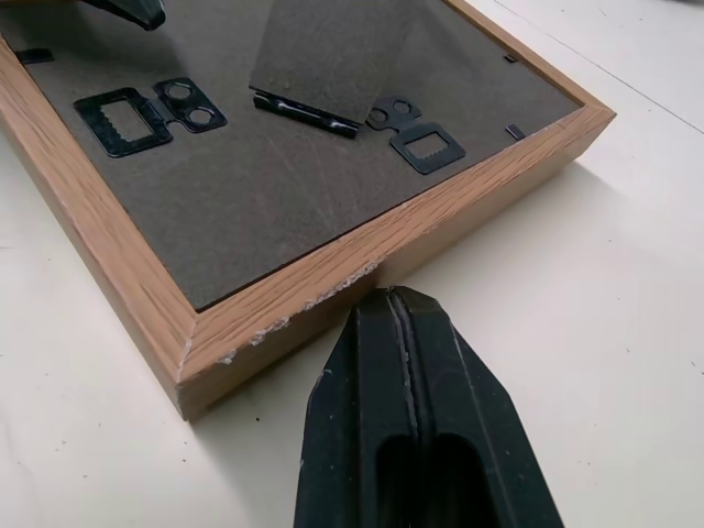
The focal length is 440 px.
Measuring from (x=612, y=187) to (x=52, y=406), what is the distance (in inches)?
7.58

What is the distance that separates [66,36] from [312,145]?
7.1 cm

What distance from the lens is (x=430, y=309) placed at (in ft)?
0.28

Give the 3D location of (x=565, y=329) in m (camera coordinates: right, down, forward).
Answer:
(0.061, 0.018, 0.121)

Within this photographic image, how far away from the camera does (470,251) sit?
135 millimetres

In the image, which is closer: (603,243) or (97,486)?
(97,486)

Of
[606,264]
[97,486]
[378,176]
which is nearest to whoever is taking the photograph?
[97,486]

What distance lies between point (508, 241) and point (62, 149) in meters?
0.12

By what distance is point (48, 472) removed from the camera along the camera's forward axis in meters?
0.08

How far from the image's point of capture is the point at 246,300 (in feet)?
0.25

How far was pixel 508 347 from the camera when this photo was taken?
114 mm

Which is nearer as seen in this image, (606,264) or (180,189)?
(180,189)

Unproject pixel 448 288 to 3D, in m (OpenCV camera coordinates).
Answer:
(0.028, 0.007, 0.124)

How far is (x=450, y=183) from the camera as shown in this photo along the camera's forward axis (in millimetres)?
109

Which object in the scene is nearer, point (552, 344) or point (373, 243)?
point (373, 243)

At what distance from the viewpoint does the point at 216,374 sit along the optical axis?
73mm

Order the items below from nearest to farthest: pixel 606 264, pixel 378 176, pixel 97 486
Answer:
pixel 97 486
pixel 378 176
pixel 606 264

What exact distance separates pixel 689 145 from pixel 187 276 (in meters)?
0.24

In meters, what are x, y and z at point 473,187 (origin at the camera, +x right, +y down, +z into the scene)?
(0.032, -0.020, 0.111)

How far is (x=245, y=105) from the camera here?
0.11m

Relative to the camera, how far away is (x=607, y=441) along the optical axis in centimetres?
10.3

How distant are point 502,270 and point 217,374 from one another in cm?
9.3

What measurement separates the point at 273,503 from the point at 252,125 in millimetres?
84
